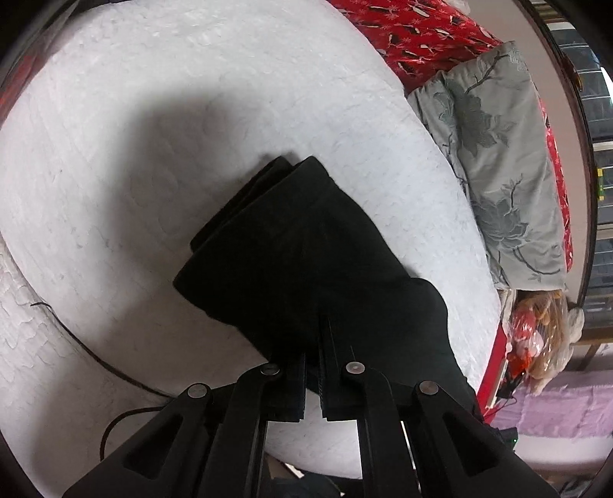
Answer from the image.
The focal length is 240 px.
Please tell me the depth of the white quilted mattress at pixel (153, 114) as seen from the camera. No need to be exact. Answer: From where the picture was taken, the white quilted mattress at pixel (153, 114) is about 12 cm away.
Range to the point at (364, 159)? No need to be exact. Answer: The image puts the point at (364, 159) at a depth of 23 cm.
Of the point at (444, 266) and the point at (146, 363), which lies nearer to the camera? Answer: Looking at the point at (444, 266) and the point at (146, 363), the camera sits closer to the point at (146, 363).
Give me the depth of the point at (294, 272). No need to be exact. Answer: In this image, the depth of the point at (294, 272) is roughly 16 cm.
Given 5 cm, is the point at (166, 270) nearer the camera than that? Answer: No.
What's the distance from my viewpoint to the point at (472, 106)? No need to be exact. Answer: The point at (472, 106) appears at a camera distance of 29 cm.
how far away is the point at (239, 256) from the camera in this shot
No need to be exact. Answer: The point at (239, 256) has a depth from the camera of 14 cm.
